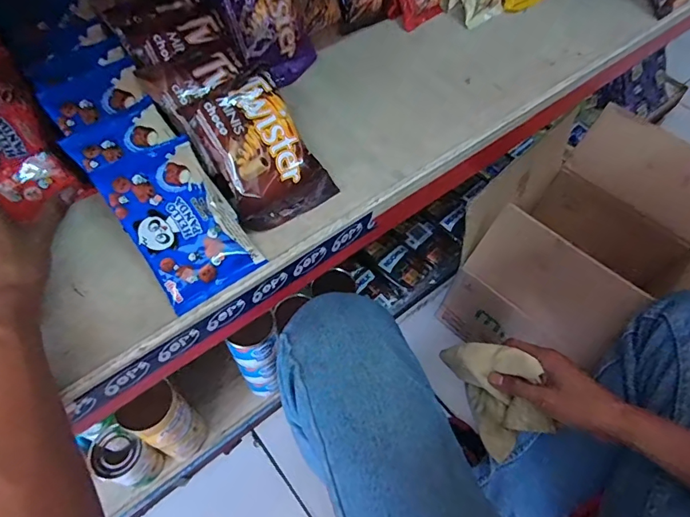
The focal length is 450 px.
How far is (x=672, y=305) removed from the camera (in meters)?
0.521

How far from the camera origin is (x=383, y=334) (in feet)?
1.248

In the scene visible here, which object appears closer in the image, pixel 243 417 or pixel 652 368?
pixel 652 368

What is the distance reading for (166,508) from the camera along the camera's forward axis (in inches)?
47.56

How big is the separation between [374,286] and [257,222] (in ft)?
1.378

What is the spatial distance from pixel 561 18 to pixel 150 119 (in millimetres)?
587

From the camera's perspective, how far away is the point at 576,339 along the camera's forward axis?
2.256 feet

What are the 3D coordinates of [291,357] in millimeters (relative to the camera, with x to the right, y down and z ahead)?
(-45, 84, 381)

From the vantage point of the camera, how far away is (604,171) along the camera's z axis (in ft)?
2.771

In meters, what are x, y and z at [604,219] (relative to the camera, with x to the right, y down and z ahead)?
(0.517, -0.078, 0.896)

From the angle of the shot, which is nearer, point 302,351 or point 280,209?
point 302,351

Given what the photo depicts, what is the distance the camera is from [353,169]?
0.488 metres

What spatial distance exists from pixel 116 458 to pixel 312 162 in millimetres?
518

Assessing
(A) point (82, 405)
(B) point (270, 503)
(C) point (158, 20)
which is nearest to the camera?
(A) point (82, 405)

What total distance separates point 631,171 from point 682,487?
577mm

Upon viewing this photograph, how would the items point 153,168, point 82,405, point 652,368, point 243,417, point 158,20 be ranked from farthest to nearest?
1. point 243,417
2. point 652,368
3. point 158,20
4. point 153,168
5. point 82,405

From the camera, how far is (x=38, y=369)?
1.032 feet

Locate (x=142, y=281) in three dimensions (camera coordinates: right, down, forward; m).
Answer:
(-0.178, 0.020, 0.395)

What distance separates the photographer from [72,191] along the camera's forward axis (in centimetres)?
43.7

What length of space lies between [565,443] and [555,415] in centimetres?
14.5

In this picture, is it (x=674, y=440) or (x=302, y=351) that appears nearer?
(x=302, y=351)

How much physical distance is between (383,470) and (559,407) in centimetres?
24.1

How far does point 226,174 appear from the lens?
42.7cm
